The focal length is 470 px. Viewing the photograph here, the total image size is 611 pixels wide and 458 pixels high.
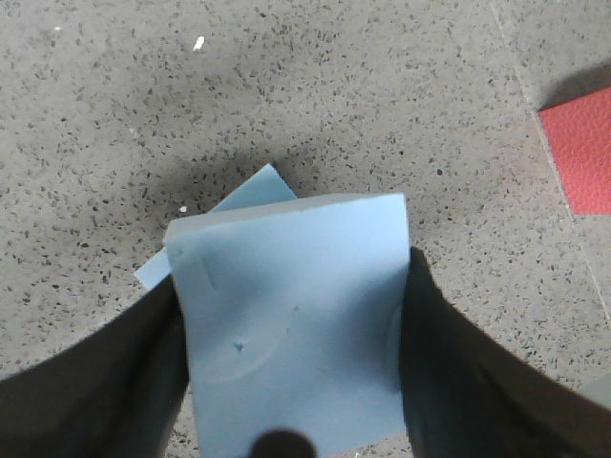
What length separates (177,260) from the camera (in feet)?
0.340

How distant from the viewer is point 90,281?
0.212 metres

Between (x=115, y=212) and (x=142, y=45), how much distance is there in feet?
0.257

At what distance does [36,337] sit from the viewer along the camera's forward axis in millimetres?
208

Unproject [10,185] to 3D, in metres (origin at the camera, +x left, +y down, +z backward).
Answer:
(0.130, -0.010, -0.207)

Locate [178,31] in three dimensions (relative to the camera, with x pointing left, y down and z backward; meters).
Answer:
(0.060, -0.083, -0.222)

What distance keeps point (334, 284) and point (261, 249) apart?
20mm

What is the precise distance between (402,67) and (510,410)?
20.3cm

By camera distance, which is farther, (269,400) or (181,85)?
(181,85)

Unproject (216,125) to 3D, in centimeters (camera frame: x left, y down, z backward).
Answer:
(4.3, -3.9, -22.4)

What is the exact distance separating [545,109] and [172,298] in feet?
0.768

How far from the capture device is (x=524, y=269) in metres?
0.255

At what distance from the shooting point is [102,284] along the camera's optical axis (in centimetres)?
21.3

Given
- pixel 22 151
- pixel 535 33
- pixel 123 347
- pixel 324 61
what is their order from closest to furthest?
pixel 123 347, pixel 22 151, pixel 324 61, pixel 535 33

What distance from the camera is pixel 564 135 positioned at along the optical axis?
0.245 meters

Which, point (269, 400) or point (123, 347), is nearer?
point (123, 347)

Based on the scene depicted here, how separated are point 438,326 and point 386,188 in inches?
5.89

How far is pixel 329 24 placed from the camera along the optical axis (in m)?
0.236

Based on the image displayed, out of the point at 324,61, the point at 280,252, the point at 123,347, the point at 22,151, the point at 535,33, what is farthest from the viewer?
the point at 535,33

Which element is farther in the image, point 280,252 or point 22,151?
point 22,151

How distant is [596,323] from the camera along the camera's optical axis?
263 millimetres

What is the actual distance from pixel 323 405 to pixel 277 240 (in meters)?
0.043

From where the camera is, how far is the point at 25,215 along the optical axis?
208 millimetres
